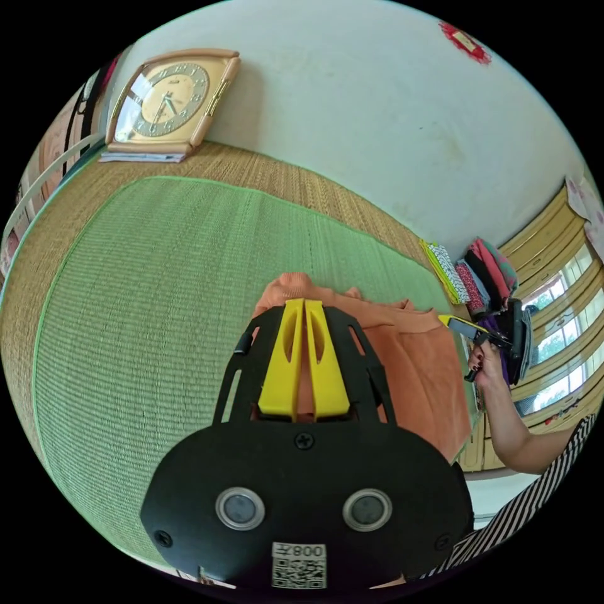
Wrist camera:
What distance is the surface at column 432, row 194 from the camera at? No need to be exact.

66 centimetres

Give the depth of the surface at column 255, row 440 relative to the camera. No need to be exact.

5 centimetres

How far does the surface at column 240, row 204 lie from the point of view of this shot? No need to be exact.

34 centimetres

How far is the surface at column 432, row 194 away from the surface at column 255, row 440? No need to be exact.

111 centimetres

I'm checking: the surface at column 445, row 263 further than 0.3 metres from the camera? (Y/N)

Y

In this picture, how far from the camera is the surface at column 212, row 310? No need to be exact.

23 centimetres

